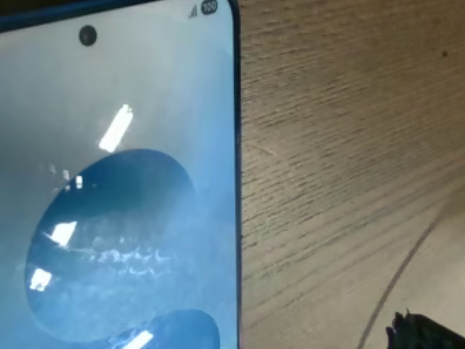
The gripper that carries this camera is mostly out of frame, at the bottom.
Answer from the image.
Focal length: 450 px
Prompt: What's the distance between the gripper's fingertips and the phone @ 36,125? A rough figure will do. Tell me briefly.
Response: Distance from the fingertips to the phone @ 36,125: 5 centimetres.

